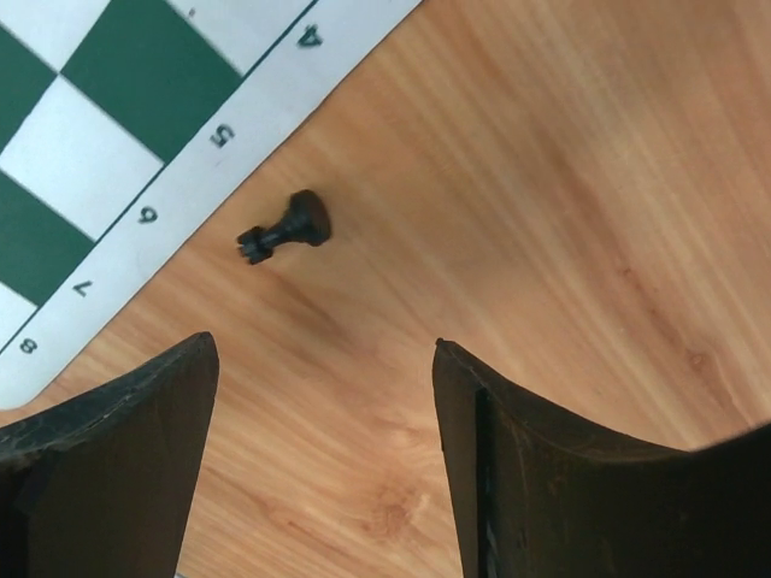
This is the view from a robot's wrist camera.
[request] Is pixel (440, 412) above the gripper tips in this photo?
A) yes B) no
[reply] B
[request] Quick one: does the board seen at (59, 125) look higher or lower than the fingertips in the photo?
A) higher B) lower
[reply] A
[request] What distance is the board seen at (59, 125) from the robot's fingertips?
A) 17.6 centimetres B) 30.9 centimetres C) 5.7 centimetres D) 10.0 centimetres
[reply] D
